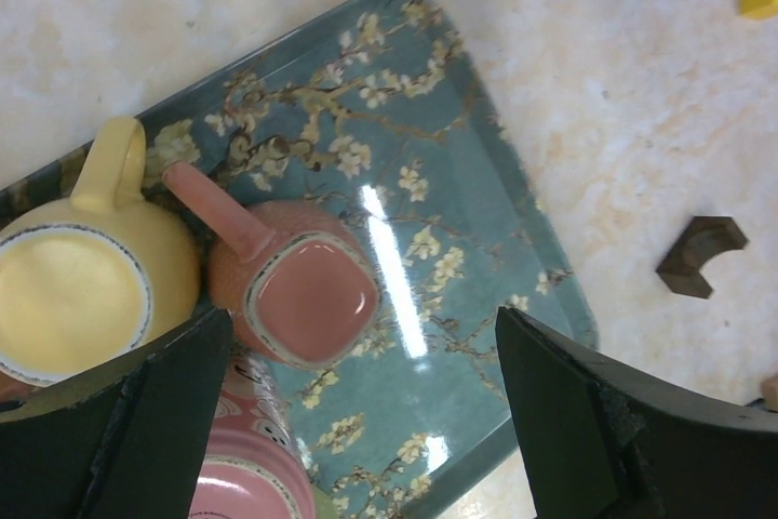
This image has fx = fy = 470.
With pixel x increasing to the right, is the yellow mug located at (x=82, y=287)'s x-coordinate minus the image centre's x negative or positive? Format: JSON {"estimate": "negative"}
A vertical line sweeps across the photo from right to left. Which does it reach last, the pink mug located at (x=292, y=281) or the yellow mug located at (x=82, y=287)? Format: JSON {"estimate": "the yellow mug"}
